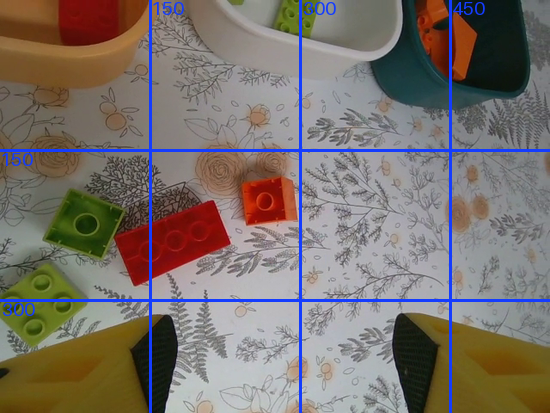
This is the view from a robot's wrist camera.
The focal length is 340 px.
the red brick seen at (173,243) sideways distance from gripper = 2.6 inches left.
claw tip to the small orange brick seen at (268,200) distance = 6.0 inches.
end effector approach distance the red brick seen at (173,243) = 4.2 inches.
